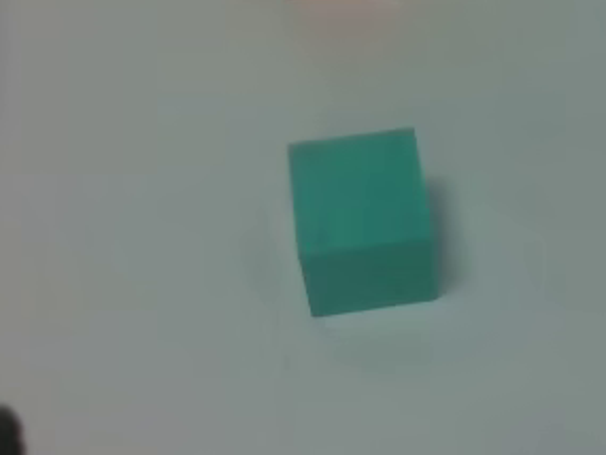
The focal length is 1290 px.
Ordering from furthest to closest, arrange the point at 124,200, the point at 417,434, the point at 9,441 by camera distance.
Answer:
the point at 124,200, the point at 417,434, the point at 9,441

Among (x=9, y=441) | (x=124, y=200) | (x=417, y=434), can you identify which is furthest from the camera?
(x=124, y=200)

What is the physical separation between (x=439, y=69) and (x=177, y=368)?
0.470 feet

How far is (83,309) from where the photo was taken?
1.348 feet

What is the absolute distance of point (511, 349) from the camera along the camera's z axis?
0.39m

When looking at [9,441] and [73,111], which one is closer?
[9,441]

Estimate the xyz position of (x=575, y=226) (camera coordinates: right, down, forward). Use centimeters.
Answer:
(8.8, 0.0, 41.5)

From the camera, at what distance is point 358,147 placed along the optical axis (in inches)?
15.40

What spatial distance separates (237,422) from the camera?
0.39 m

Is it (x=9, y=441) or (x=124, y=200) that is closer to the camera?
(x=9, y=441)

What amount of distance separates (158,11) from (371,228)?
151mm

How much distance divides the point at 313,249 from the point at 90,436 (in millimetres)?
83

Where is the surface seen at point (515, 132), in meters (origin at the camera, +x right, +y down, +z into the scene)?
(0.073, -0.032, 0.438)

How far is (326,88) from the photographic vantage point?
17.93 inches

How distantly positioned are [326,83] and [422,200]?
0.304 ft

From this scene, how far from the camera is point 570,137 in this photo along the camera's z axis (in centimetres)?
43.6

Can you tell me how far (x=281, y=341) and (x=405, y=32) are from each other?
13.3cm

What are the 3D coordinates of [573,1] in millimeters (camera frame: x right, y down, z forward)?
(100, -84, 472)

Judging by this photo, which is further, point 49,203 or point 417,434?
point 49,203

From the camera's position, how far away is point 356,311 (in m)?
0.40

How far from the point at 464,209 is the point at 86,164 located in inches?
5.02

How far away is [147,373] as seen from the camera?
0.40 m

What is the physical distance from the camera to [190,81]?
1.512ft
